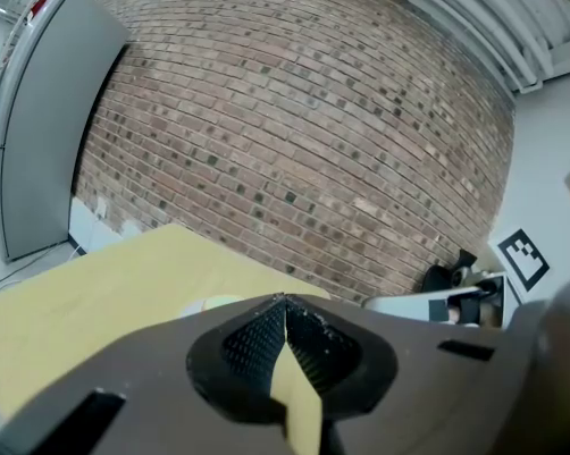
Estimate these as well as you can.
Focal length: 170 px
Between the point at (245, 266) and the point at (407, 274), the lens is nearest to the point at (245, 266).
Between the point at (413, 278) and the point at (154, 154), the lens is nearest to the point at (154, 154).
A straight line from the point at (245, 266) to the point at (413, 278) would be 0.915 m long.
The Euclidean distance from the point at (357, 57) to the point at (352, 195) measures 0.700 m.
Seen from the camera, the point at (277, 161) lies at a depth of 0.696 m.
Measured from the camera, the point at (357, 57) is 0.558 m away.
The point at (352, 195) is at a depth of 0.727 m.
